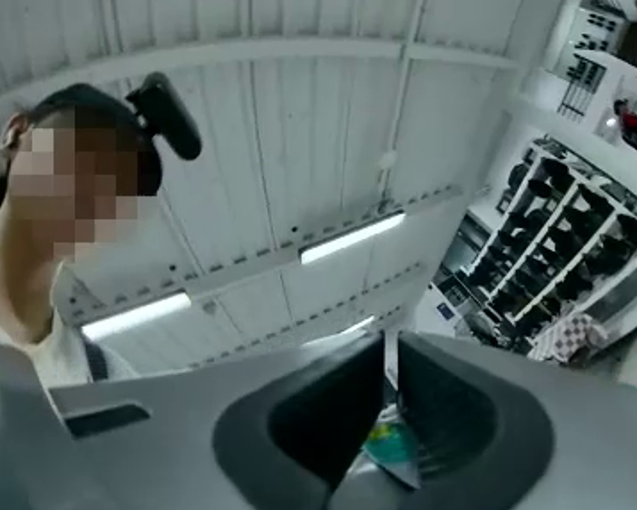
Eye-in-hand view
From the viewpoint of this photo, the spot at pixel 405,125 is 8 ft away.
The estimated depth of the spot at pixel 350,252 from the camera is 12 ft.
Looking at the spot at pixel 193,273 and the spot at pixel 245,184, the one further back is the spot at pixel 193,273.
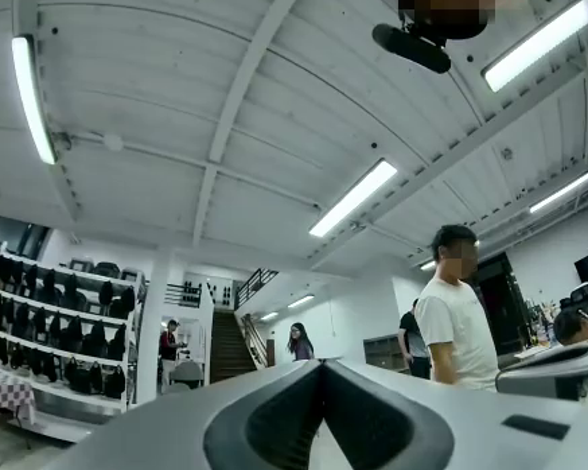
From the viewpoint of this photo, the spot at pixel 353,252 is 13 ft away.
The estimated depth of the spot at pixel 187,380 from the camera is 8 ft.
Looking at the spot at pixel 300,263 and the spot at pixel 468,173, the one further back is the spot at pixel 300,263.
